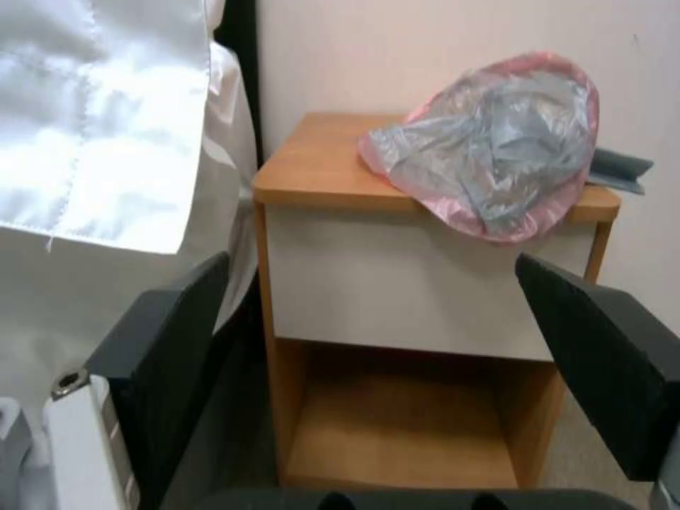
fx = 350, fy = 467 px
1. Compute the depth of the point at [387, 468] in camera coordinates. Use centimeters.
About 57.4 centimeters
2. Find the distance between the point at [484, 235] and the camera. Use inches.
About 12.6 inches
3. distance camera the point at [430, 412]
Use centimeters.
About 64.9 centimeters
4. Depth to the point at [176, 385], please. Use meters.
About 0.089 meters
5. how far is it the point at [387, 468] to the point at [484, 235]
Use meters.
About 0.382 meters
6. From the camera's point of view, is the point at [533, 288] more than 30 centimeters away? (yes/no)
No
